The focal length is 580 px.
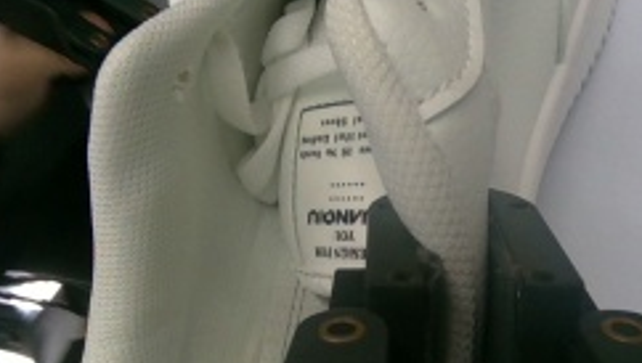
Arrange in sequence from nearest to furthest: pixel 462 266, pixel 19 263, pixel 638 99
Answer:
pixel 462 266, pixel 638 99, pixel 19 263

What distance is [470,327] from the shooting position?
0.272 feet

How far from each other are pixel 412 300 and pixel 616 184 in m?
0.112

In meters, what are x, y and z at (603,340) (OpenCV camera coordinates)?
(0.033, 0.018, 0.062)

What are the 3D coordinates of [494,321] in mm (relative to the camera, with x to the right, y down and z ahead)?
(25, 20, 79)

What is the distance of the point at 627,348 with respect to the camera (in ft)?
0.199

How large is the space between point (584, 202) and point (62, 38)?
0.207m

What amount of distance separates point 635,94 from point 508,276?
0.118 m

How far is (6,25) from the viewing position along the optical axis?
0.259 metres

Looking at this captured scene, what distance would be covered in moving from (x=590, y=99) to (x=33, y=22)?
215mm

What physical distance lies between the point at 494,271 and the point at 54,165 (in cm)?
36.2

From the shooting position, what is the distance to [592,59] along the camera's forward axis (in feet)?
0.550

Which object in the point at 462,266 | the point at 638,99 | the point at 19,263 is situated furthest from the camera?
the point at 19,263

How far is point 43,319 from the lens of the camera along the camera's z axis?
1.360 m

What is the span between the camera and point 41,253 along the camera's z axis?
0.437 metres

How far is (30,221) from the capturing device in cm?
41.6

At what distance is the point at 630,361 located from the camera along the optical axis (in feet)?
0.192

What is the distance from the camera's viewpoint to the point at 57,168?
39.1cm

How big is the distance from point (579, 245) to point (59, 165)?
0.336 metres

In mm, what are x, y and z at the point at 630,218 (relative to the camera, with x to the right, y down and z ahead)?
(87, 10, 152)

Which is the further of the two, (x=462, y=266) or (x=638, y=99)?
(x=638, y=99)
